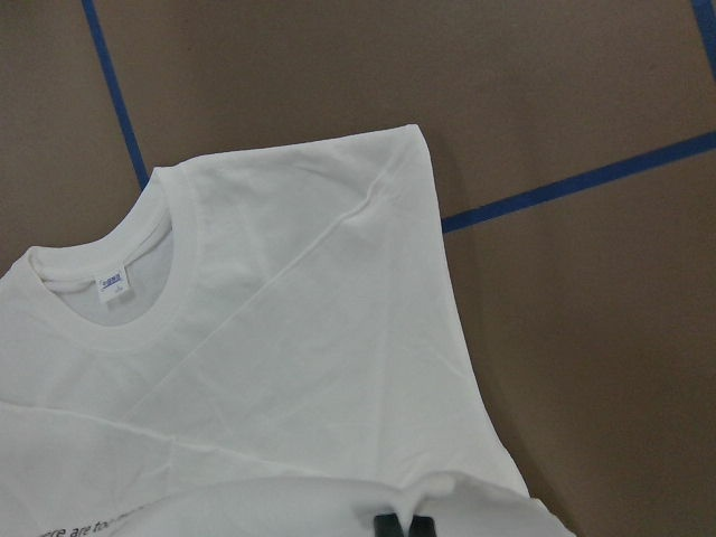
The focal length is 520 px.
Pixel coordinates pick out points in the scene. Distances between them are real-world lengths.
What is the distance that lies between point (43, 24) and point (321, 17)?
245 mm

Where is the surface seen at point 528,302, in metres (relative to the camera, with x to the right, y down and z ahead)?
(0.111, 0.023, 0.339)

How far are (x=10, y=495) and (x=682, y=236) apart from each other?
22.97 inches

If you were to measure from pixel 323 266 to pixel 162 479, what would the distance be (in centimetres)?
22.9

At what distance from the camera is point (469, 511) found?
0.193m

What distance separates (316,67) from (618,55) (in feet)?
0.638

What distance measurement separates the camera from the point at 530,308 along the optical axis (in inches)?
13.35

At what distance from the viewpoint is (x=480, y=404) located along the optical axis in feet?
1.147

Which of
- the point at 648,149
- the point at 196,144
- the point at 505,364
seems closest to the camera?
the point at 648,149

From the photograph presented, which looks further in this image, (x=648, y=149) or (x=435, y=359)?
(x=435, y=359)

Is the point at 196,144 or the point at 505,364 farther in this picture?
the point at 196,144

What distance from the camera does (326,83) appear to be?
363 mm

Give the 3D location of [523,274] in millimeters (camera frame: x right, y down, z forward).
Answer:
(107, 5, 339)

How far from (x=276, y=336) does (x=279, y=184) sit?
4.43 inches

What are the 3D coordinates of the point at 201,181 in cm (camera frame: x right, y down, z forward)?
(-11.9, -6.4, 39.1)

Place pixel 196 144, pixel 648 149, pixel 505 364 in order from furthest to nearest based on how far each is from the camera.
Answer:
pixel 196 144, pixel 505 364, pixel 648 149

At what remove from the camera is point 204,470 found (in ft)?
1.359

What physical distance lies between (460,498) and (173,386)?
0.294 m

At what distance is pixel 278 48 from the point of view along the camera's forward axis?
370mm

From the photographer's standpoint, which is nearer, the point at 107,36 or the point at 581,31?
the point at 581,31

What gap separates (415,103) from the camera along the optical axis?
0.348 m

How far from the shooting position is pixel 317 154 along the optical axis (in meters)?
0.366

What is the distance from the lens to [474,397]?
0.351 meters
